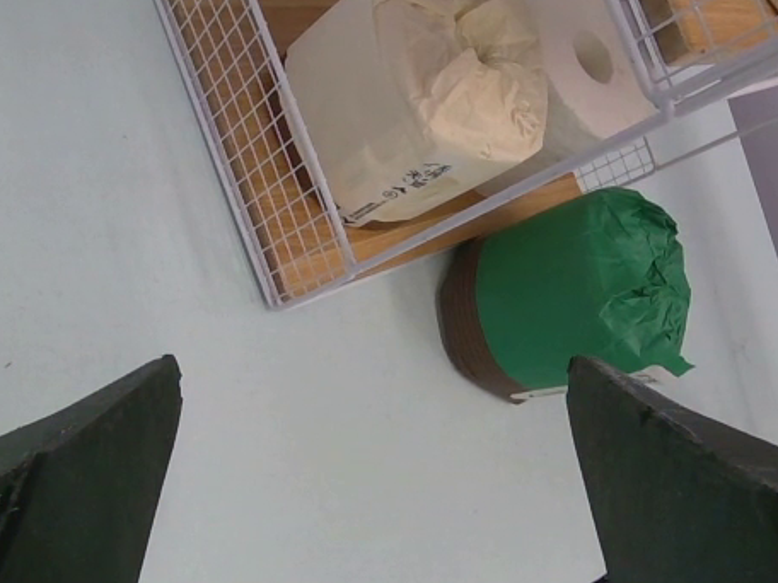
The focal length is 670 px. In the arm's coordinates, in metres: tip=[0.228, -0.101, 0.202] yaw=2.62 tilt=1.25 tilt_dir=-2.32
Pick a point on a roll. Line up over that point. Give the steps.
Roll: at (594, 92)
Where the gripper would land: (130, 430)
Gap right in the picture ≈ 0.218 m
Gap up in the picture ≈ 0.197 m
Picture right, in the arm's axes = (cos(yaw), sin(yaw)) = (cos(2.62), sin(2.62)) = (-0.867, 0.498)
Picture up, in the arm's axes = (-sin(yaw), cos(yaw)) = (-0.498, -0.867)
Move = gap right × picture right + gap up × picture up = 0.218 × (-0.867, 0.498) + 0.197 × (-0.498, -0.867) = (-0.287, -0.062) m
Goal = tip + move = (0.228, -0.101) + (-0.287, -0.062) = (-0.059, -0.163) m
Length of the move = √((-0.287)² + (-0.062)²) = 0.294 m
Already lined up (within 0.02 m)? 0.294 ≥ 0.02, so no
